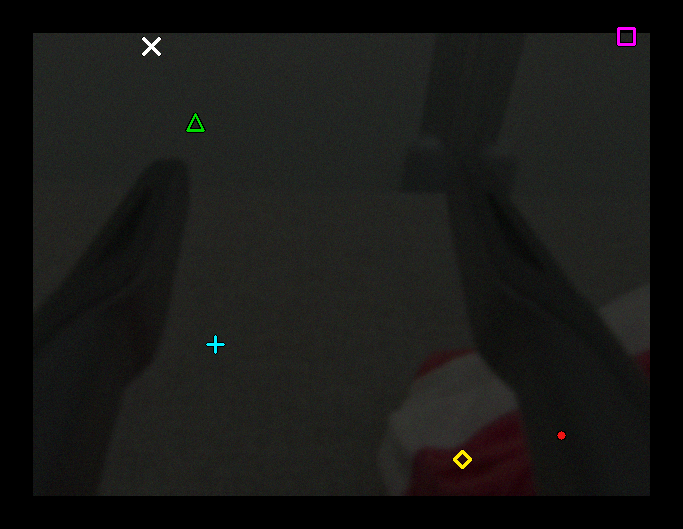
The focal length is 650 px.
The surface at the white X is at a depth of 54.7 centimeters.
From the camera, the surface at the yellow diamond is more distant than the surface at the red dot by 8.3 centimeters.
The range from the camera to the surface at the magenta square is 57.0 centimeters.
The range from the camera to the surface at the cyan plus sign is 23.1 centimeters.
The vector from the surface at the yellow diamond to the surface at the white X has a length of 49.7 centimeters.
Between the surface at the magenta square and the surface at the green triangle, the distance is 40.3 centimeters.
